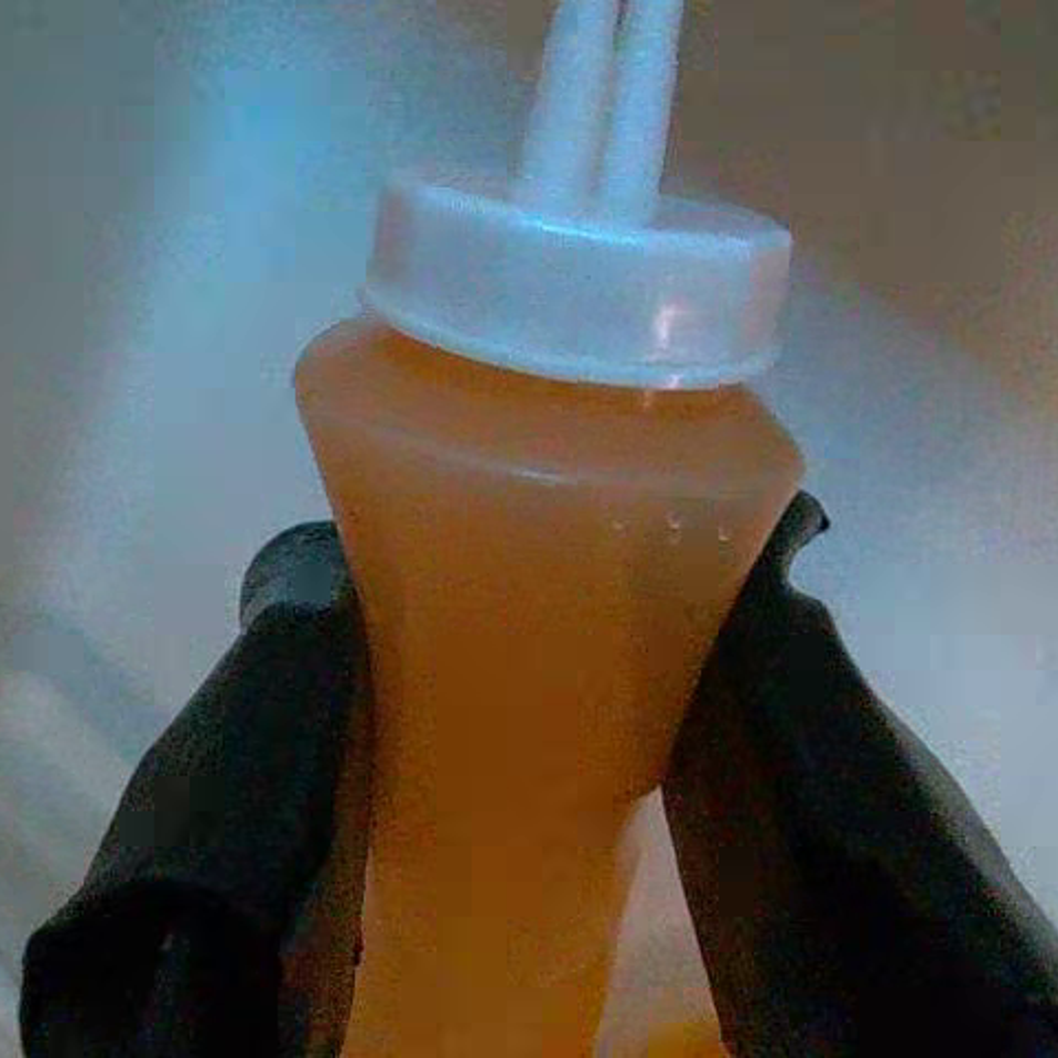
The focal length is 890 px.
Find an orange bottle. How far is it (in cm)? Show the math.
Pixel: (560, 483)
Edge pixels: (345, 542), (776, 516)
Span in the image = sqrt((776 - 345)^2 + (542 - 516)^2) = 432 px
Real span ≈ 3.2 cm
Distance from the camera = focal length * real span / span in the image = 890 * 3.2 / 432 = 6.6 cm
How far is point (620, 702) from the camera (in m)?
0.070
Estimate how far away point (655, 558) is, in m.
0.063
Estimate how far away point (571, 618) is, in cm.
6.5
